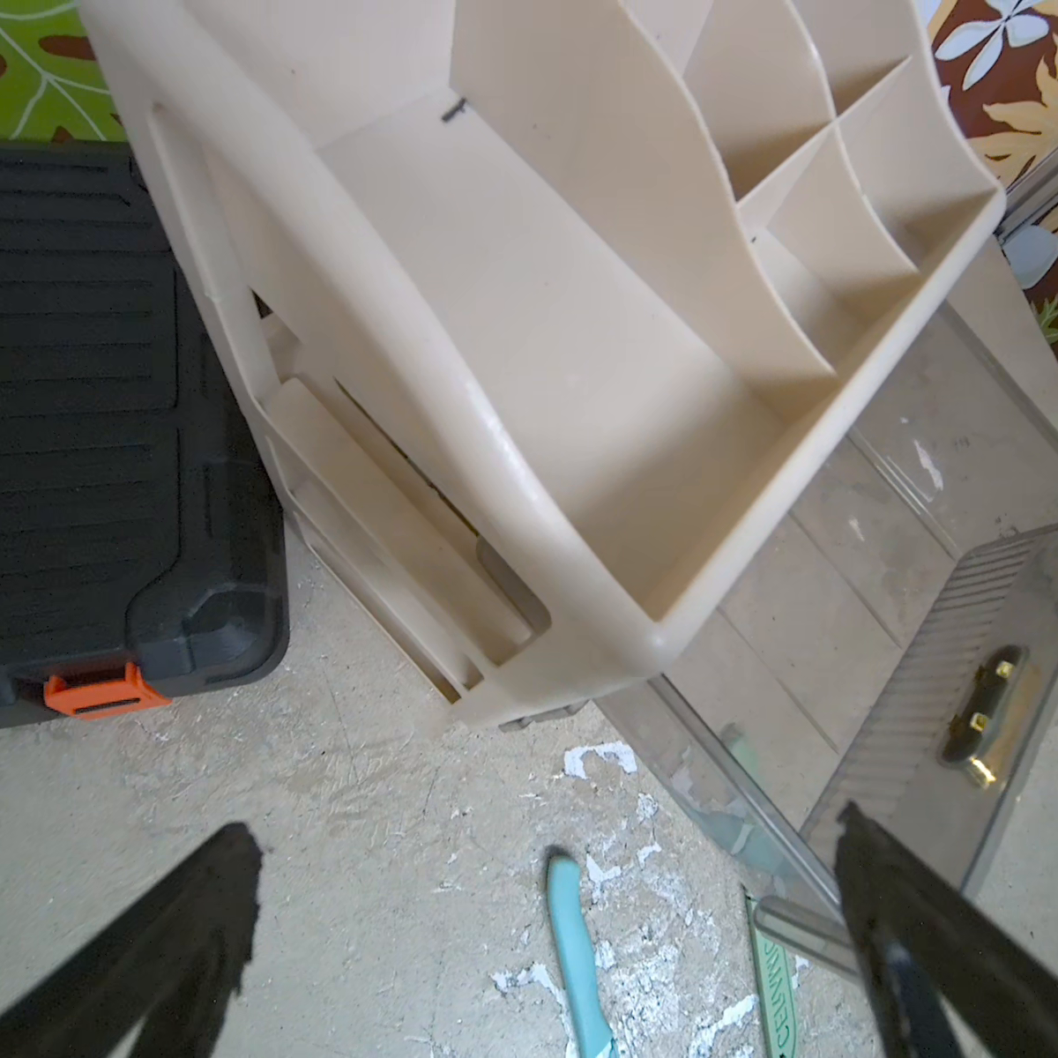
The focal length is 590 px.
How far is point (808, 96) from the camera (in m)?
0.163
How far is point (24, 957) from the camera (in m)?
0.261
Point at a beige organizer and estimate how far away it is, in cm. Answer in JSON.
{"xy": [599, 284], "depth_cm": 16.7}
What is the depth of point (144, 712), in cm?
30.2
